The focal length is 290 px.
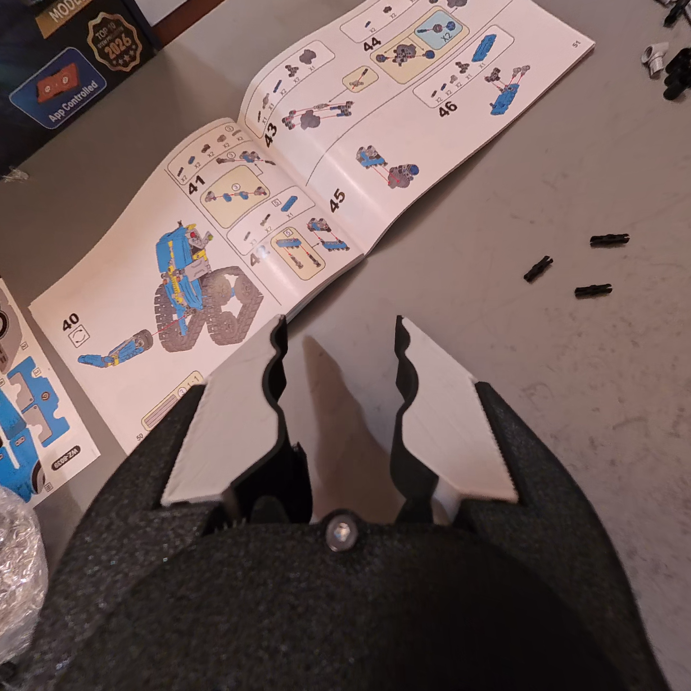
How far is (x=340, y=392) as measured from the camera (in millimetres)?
166

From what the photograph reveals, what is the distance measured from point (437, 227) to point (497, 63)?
107 millimetres

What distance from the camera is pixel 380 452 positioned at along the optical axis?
16.0cm

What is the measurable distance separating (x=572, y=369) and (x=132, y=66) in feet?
1.126

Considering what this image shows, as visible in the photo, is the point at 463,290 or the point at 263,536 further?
the point at 463,290

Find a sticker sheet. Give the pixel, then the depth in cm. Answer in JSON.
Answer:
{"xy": [30, 411], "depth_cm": 18.5}

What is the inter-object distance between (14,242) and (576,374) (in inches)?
14.37

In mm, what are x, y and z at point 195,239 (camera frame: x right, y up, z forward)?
(-89, 63, 172)

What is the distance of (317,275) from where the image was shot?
0.159 m

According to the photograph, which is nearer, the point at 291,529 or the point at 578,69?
the point at 291,529

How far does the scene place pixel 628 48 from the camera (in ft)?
0.555

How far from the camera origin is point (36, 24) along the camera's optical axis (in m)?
0.162

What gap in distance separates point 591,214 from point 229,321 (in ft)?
0.698

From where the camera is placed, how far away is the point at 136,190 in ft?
0.642

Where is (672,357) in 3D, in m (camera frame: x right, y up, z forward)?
(0.168, -0.006, 0.149)

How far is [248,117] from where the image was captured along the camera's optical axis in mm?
184

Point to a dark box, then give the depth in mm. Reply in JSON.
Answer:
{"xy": [63, 75], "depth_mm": 184}

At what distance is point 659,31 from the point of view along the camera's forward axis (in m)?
0.168

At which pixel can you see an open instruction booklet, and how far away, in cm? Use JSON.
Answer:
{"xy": [299, 164], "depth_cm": 17.6}

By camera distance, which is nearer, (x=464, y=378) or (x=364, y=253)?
(x=464, y=378)
